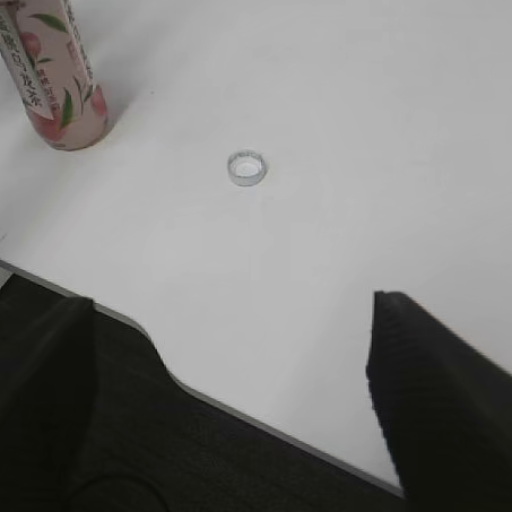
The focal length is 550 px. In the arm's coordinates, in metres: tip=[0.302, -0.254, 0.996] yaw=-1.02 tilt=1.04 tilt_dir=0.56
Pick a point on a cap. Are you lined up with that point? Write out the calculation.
Cap: pixel (246, 168)
Spot straight below the gripper: (235, 503)
Error right in the image ≈ 0.014 m
Error up in the image ≈ 0.238 m
Image right, in the arm's axes = (cos(yaw), sin(yaw)) = (cos(-1.02), sin(-1.02)) = (0.523, -0.852)
Image up, in the arm's axes = (-sin(yaw), cos(yaw)) = (0.852, 0.523)
Move = error right × image right + error up × image up = 0.014 × (0.523, -0.852) + 0.238 × (0.852, 0.523) = (0.210, 0.113) m
Goal = tip + move = (0.302, -0.254) + (0.210, 0.113) = (0.512, -0.141) m
Distance to move = √(0.210² + 0.113²) = 0.238 m
Lined up (within 0.02 m)? 0.238 ≥ 0.02, so no
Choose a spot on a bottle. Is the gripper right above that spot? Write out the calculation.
Bottle: pixel (45, 66)
Spot straight below the gripper: (235, 503)
Error right in the image ≈ -0.127 m
Error up in the image ≈ 0.265 m
Image right, in the arm's axes = (cos(yaw), sin(yaw)) = (cos(-1.02), sin(-1.02)) = (0.523, -0.852)
Image up, in the arm's axes = (-sin(yaw), cos(yaw)) = (0.852, 0.523)
Move = error right × image right + error up × image up = -0.127 × (0.523, -0.852) + 0.265 × (0.852, 0.523) = (0.159, 0.247) m
Goal = tip + move = (0.302, -0.254) + (0.159, 0.247) = (0.461, -0.007) m
Distance to move = √(0.159² + 0.247²) = 0.294 m
Lined up (within 0.02 m)? 0.294 ≥ 0.02, so no
